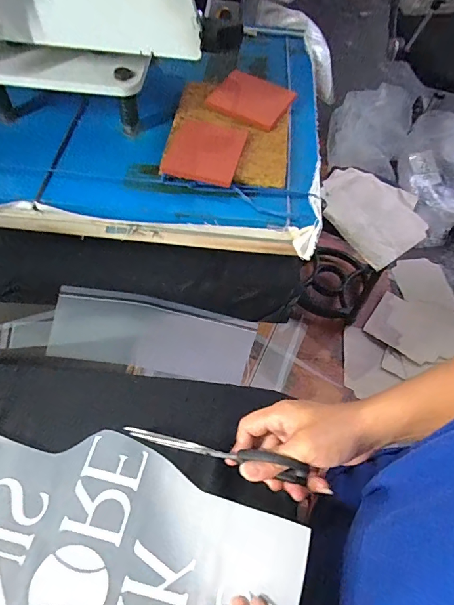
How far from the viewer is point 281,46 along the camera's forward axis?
1.995 feet

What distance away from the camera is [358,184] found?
1.252m

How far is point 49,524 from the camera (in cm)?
37.7

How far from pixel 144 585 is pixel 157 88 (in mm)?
544

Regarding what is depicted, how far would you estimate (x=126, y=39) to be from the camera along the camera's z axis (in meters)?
0.392

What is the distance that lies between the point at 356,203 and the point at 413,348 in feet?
2.133

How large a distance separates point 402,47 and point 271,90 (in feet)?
5.504

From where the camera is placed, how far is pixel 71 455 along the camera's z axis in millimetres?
409

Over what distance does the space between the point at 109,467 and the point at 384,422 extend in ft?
0.880

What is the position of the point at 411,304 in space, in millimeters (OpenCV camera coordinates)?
(748, 9, 1632)

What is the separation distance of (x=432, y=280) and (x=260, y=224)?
1547mm

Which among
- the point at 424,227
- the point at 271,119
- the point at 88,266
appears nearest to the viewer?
the point at 271,119

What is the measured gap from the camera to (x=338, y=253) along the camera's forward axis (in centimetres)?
170.1

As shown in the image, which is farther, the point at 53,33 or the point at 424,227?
the point at 424,227

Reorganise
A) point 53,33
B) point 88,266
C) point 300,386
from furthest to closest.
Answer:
point 300,386 → point 88,266 → point 53,33

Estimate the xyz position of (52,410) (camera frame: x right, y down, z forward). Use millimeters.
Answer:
(-189, 117, 436)

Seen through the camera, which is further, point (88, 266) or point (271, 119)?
point (88, 266)

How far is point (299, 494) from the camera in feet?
1.246

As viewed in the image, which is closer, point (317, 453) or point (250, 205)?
point (317, 453)

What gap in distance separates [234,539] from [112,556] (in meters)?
0.113

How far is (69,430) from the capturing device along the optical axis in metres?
0.424

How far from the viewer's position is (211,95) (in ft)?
1.678

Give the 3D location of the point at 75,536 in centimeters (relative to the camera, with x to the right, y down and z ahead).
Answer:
(-14.0, 21.7, 37.4)
